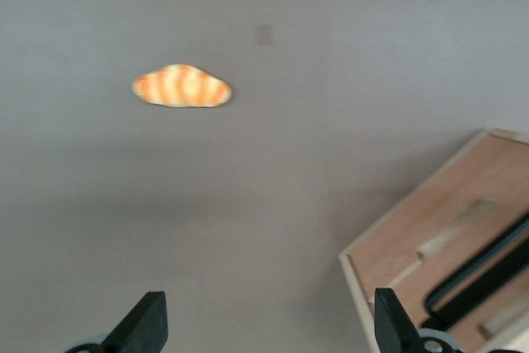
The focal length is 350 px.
Query: Horizontal and vertical move so the jaws point at the roll, in m?
Result: 0.157 left, 0.108 up
Query: how far in front of the tool tip is the top drawer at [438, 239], along the approach
Answer in m. Number only.
Result: 0.275
Query: How much lateral travel brings the tool tip in line with the top drawer, in m?
Result: 0.197 right
Query: What is the forward (approach-axis) distance from the jaw tips to the roll, in m? Number only.
Result: 0.398
